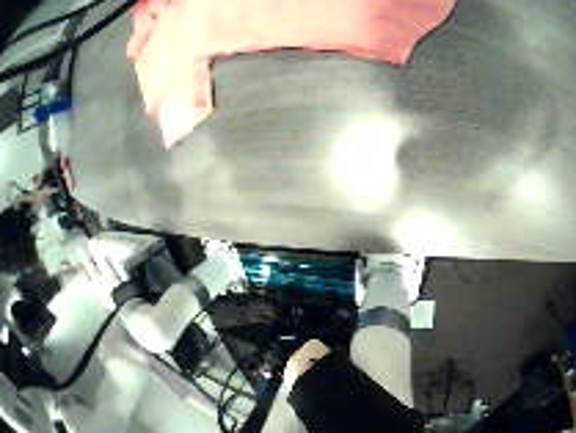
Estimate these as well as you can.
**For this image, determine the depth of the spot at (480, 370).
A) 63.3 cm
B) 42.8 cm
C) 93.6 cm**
C)

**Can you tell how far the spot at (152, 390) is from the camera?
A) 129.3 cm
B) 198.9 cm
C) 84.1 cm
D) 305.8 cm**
D)

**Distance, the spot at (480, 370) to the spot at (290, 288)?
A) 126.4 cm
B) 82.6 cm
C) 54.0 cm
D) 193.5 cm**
D)

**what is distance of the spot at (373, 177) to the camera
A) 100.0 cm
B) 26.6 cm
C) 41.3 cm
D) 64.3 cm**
B)

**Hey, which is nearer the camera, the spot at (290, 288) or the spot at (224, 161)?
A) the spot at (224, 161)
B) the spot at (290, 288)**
A)

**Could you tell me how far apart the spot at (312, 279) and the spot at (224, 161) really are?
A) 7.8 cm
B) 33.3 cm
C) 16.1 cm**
B)

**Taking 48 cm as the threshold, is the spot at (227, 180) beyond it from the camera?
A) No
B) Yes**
A)

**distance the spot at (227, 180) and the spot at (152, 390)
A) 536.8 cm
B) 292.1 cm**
A)

